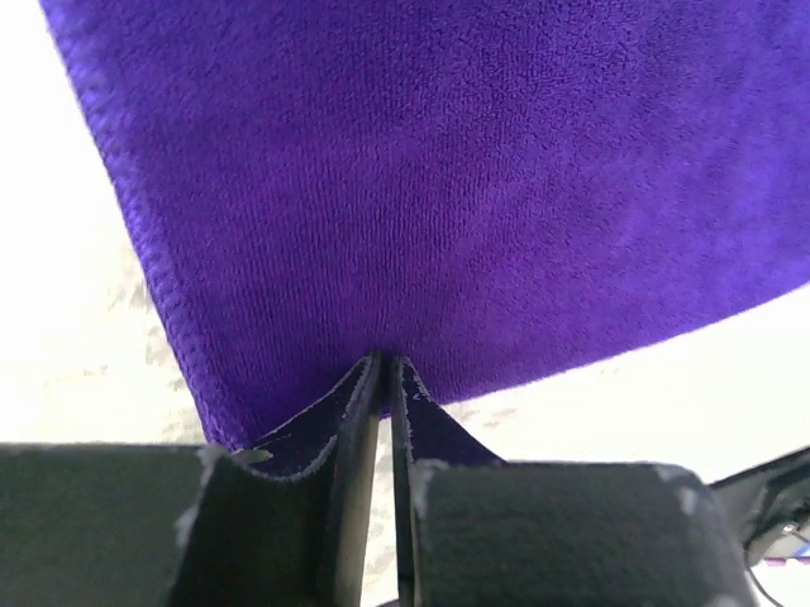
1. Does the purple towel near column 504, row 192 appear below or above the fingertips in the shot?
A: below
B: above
B
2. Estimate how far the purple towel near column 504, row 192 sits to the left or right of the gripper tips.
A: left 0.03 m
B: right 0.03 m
B
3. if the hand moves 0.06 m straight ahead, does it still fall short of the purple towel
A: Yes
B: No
B
